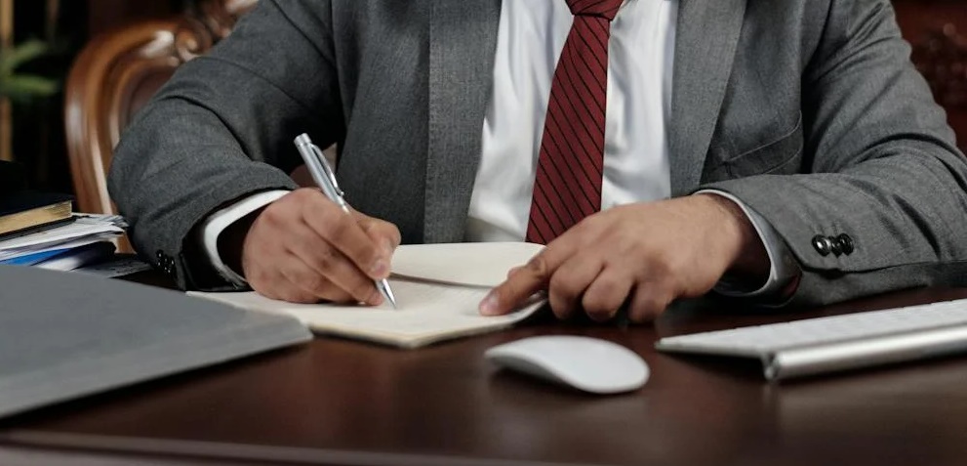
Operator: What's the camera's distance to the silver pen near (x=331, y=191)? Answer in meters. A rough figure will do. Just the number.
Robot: 1.3
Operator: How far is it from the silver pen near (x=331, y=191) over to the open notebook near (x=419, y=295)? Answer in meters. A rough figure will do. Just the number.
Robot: 0.1
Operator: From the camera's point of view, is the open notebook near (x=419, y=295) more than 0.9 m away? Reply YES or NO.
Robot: YES.
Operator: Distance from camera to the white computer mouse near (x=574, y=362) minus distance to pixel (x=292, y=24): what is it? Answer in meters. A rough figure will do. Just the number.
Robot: -0.7
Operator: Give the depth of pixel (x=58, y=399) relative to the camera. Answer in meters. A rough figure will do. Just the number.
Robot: 1.0
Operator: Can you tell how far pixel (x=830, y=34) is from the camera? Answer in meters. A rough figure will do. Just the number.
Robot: 1.7
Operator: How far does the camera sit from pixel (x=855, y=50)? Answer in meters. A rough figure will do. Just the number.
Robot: 1.7
